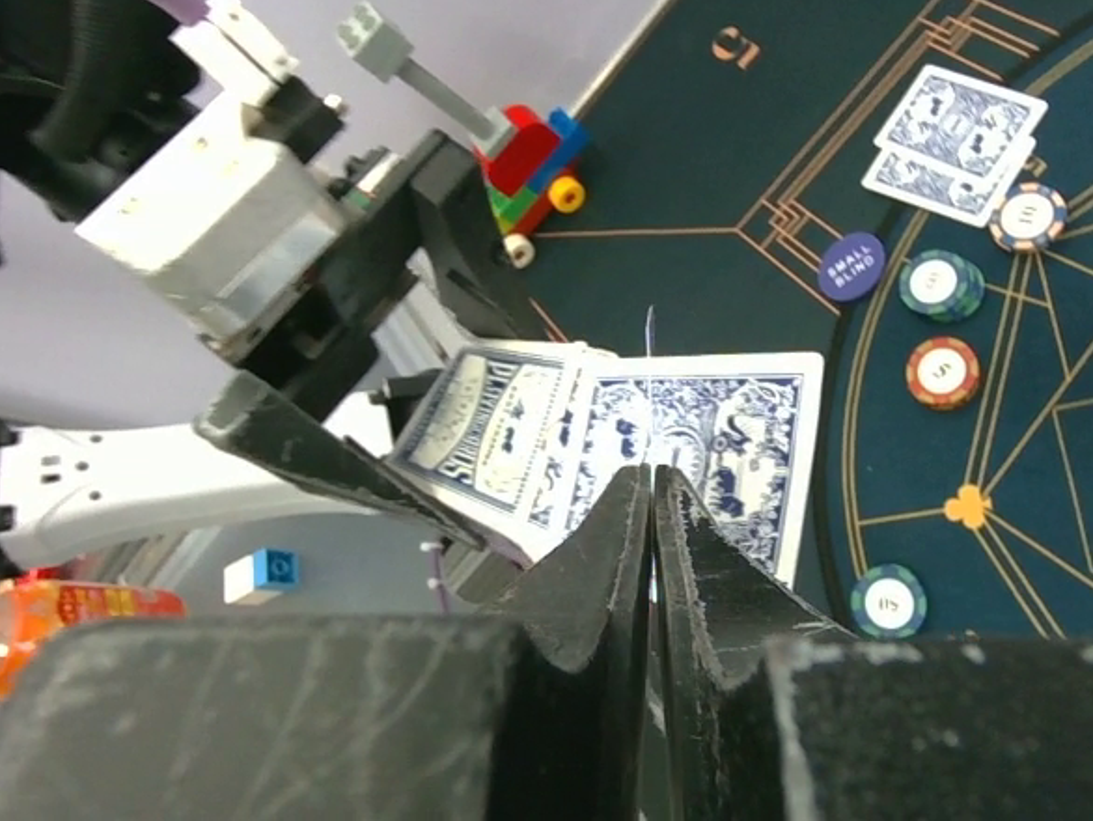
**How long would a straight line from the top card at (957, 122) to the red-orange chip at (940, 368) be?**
Approx. 169 mm.

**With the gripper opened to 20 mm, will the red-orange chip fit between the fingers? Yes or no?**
No.

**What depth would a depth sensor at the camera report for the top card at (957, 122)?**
Approx. 515 mm.

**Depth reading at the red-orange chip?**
Approx. 465 mm.

